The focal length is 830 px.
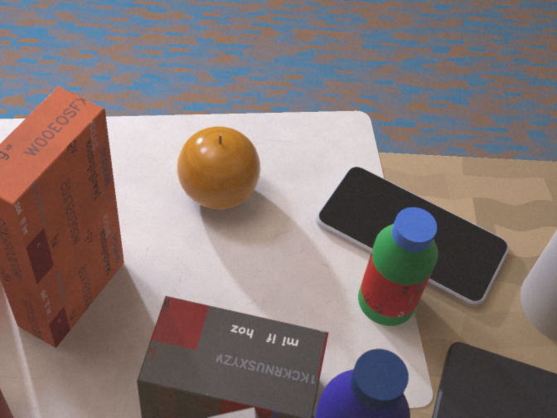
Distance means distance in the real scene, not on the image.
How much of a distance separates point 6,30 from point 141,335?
129.4 cm

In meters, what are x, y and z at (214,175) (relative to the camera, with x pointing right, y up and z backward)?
(-0.051, 0.027, -0.666)

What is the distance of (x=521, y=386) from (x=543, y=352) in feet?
0.150

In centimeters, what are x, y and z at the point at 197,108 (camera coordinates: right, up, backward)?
(-16.2, 20.2, -167.3)

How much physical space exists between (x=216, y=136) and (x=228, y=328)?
17.9 centimetres

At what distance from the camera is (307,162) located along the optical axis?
753mm

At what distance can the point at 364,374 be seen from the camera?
1.466 ft

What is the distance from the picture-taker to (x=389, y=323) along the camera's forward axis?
659mm

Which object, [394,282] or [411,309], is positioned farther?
[411,309]

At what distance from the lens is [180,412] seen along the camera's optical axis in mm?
571

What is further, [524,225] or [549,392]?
[524,225]

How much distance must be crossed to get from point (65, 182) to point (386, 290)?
24.9 centimetres

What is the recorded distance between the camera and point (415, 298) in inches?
24.97

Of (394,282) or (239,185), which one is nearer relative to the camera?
(394,282)

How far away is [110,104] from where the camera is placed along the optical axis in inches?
65.34

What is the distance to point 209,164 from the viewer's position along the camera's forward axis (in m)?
0.666

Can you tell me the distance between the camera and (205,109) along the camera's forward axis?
1.674m
